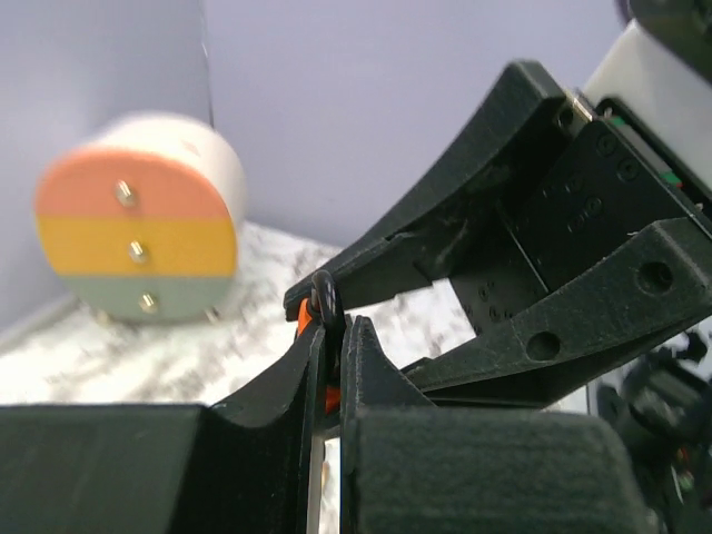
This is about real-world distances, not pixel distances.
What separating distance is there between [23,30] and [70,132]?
0.127 meters

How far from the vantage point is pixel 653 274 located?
100mm

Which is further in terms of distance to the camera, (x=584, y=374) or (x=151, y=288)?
(x=151, y=288)

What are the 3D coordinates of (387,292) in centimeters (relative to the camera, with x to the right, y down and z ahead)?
(1.2, 0.8, 18.9)

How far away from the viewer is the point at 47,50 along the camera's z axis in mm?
529

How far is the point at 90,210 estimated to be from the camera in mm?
495

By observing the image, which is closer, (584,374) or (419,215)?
(584,374)

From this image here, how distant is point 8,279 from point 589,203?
0.692m

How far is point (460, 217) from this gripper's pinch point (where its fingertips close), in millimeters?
60

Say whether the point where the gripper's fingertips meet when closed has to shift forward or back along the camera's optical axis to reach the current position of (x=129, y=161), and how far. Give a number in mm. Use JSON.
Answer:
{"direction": "forward", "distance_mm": 323}

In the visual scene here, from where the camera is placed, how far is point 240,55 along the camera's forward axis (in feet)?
2.506

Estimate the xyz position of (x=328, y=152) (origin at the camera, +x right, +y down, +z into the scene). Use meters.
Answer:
(-0.057, -0.220, 0.798)

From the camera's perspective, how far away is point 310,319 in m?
0.145

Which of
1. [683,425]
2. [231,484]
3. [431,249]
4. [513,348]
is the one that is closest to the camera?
[231,484]

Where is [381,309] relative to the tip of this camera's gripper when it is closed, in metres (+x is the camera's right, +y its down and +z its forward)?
(0.039, 0.037, 0.508)

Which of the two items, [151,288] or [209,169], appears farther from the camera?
[151,288]

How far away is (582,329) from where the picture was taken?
109 millimetres

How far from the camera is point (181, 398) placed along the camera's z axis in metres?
0.490

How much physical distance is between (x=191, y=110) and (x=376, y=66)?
356 mm

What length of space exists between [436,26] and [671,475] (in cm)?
63.9

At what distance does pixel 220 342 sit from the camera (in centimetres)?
56.7

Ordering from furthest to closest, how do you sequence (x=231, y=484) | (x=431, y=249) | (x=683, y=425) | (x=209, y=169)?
(x=209, y=169) > (x=683, y=425) > (x=431, y=249) > (x=231, y=484)

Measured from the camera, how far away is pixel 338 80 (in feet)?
2.380

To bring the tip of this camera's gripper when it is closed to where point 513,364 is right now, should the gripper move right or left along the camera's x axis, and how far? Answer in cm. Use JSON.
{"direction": "right", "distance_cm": 5.0}

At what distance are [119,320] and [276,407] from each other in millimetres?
591

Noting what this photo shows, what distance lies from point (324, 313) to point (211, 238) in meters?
0.444

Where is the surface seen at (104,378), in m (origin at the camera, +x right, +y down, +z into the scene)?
(-0.296, 0.122, 0.500)
